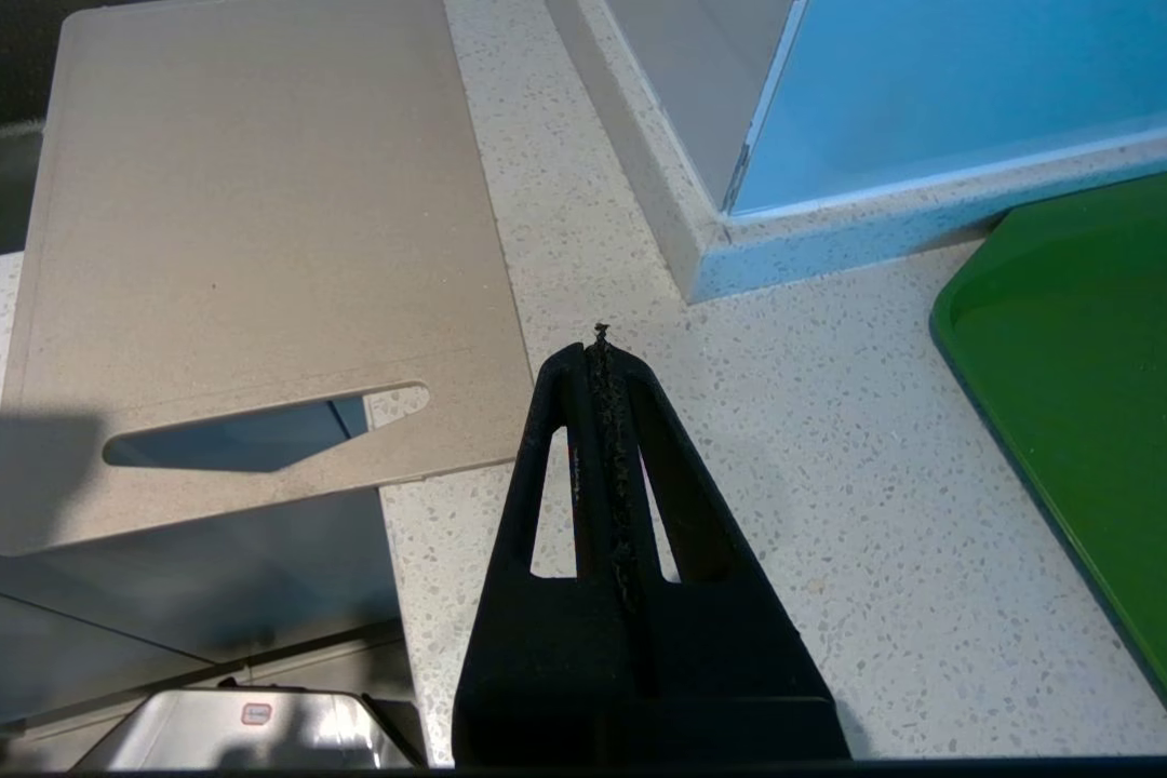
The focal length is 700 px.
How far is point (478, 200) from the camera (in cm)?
39.2
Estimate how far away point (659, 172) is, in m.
0.352
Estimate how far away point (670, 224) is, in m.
0.356
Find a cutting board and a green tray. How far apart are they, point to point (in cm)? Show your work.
Cutting board: pixel (263, 271), depth ~ 36.8 cm
Green tray: pixel (1074, 309), depth ~ 35.7 cm
Difference in the image plane ~ 42.5 cm
Depth difference = 36.8 - 35.7 = 1.1 cm
Distance = sqrt(difference in the image plane**2 + depth difference**2) = sqrt(42.5**2 + 1.1**2) = 42.5 cm
